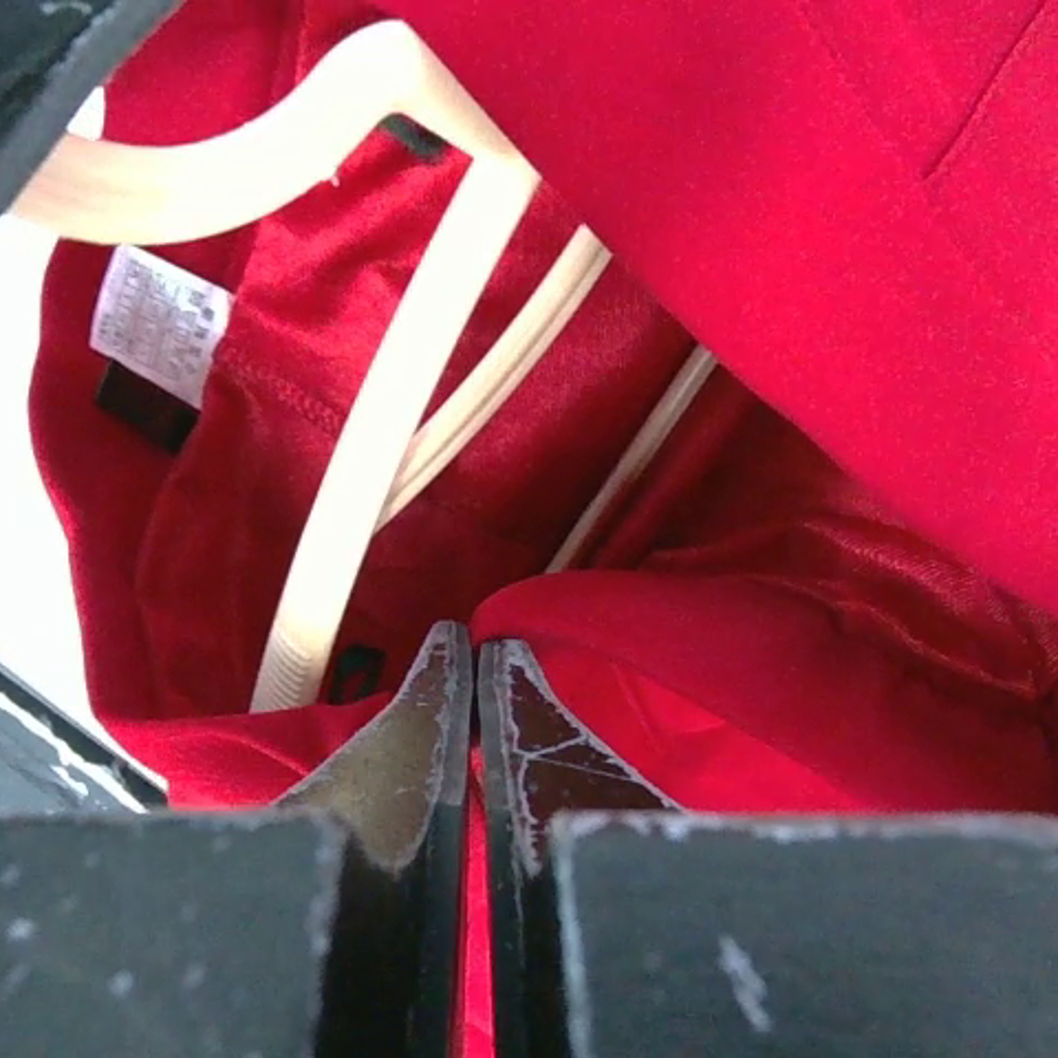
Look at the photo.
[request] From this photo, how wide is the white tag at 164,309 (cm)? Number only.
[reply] 3.2
